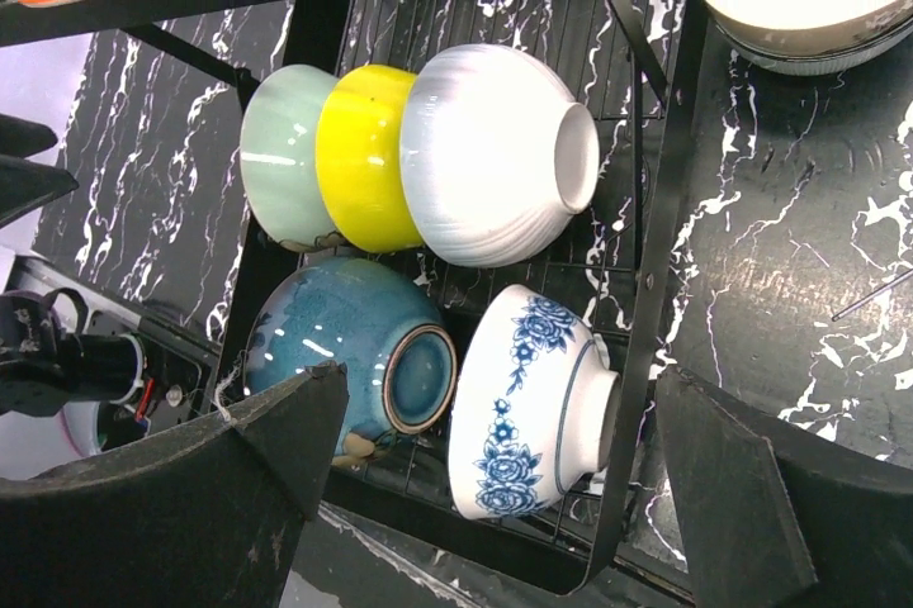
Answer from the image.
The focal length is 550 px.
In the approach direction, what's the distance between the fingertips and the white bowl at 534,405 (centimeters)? 3.4 centimeters
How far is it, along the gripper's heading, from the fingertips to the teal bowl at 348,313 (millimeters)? 95 millimeters
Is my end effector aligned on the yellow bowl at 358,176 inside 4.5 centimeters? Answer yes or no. No
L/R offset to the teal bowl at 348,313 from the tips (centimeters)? Left 8.0 centimeters
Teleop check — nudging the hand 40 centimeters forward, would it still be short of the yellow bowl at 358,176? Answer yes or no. No
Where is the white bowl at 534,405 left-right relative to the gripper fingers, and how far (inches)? Right 0.5 inches
